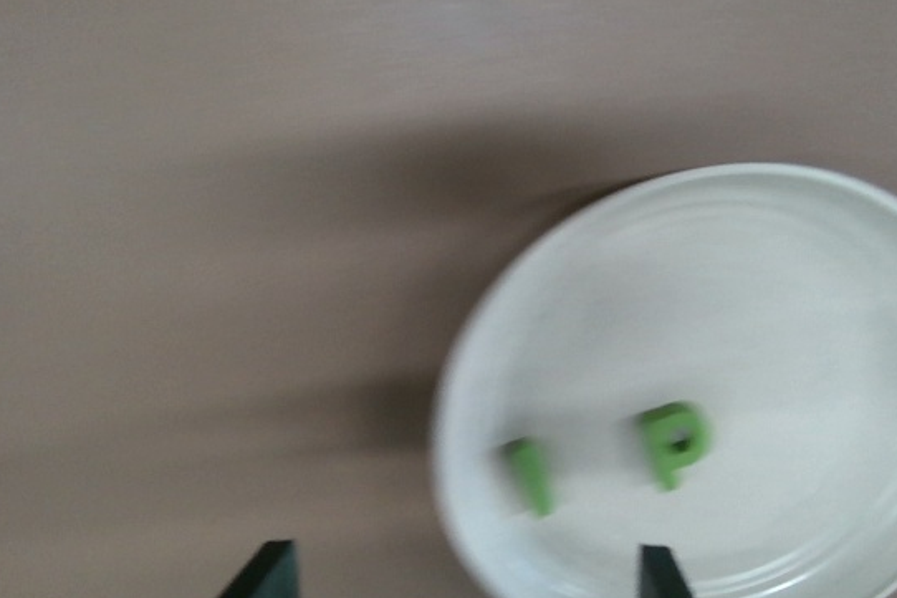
Operator: Locate a beige plate and estimate the distance from the camera (m).
Robot: (841, 310), 0.23 metres
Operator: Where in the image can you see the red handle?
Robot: Not found.
